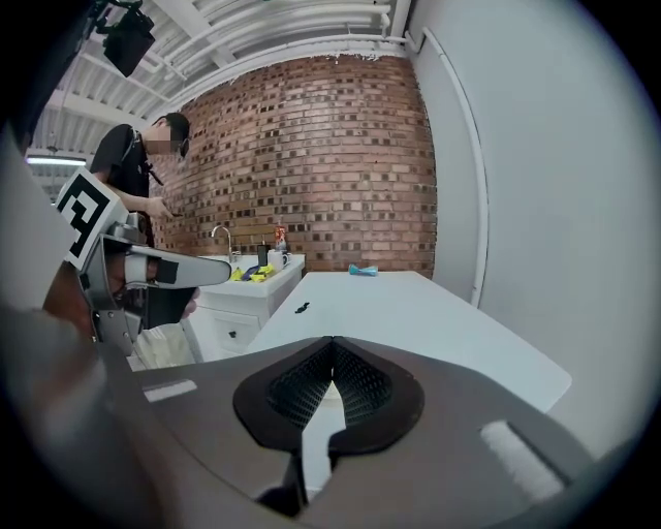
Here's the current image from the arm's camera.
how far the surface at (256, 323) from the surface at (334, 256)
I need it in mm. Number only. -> 576
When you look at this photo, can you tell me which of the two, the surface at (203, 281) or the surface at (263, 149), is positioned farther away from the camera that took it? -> surface at (263, 149)
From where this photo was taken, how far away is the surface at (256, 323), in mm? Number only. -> 549
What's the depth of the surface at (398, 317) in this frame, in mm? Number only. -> 370
